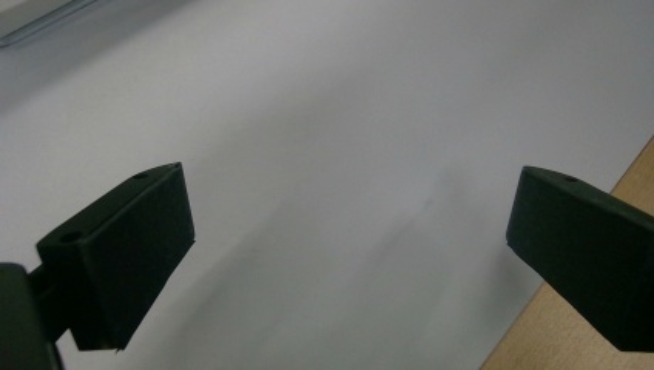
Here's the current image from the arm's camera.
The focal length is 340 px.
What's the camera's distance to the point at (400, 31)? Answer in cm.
16.6 cm

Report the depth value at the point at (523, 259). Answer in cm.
10.2 cm

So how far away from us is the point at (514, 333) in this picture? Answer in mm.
106 mm

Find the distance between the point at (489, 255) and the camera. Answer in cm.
11.7 cm

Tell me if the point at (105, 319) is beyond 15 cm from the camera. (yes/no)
No

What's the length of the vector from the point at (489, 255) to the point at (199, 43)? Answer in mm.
162 mm

